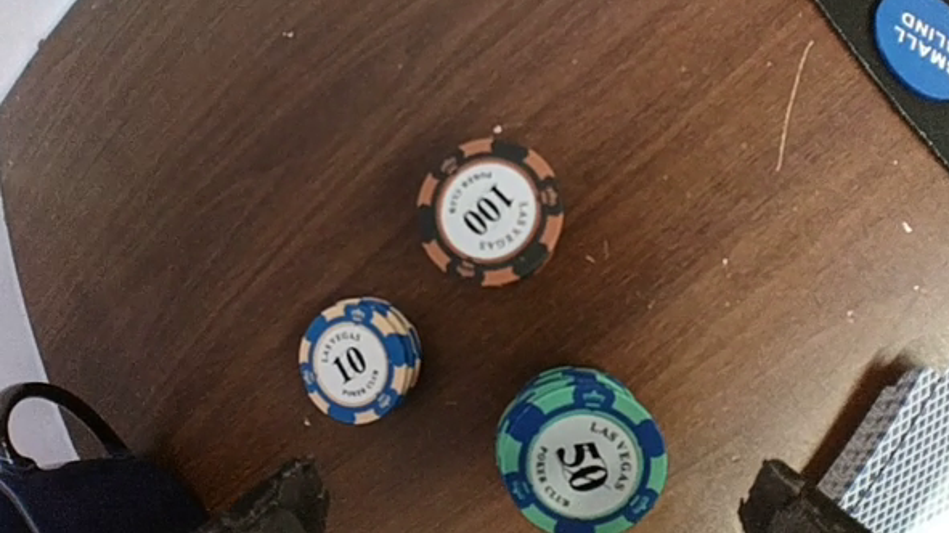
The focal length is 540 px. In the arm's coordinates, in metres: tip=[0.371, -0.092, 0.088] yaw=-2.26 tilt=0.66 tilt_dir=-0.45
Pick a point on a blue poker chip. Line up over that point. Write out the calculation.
Blue poker chip: at (925, 45)
Going straight down, the gripper lands at: (555, 464)
Gap right in the image ≈ 0.141 m
Gap up in the image ≈ 0.133 m
Image right, in the arm's axes = (cos(yaw), sin(yaw)) = (cos(-2.26), sin(-2.26)) = (-0.636, -0.772)
Image up, in the arm's axes = (-sin(yaw), cos(yaw)) = (0.772, -0.636)
Move = gap right × image right + gap up × image up = 0.141 × (-0.636, -0.772) + 0.133 × (0.772, -0.636) = (0.013, -0.193) m
Goal = tip + move = (0.371, -0.092) + (0.013, -0.193) = (0.384, -0.285) m
Length of the move = √(0.013² + (-0.193)²) = 0.193 m
Lined up before the move (within 0.02 m)? 0.193 ≥ 0.02, so no
